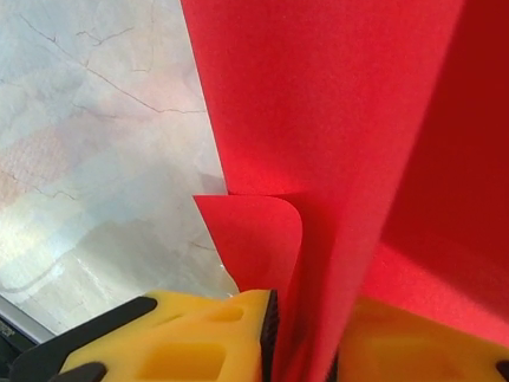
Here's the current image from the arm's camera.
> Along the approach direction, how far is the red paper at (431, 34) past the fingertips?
0.7 cm ahead.
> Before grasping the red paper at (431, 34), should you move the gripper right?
Yes.
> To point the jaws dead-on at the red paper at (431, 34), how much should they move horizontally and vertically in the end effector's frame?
Go 2.1 cm right and 5.4 cm up.
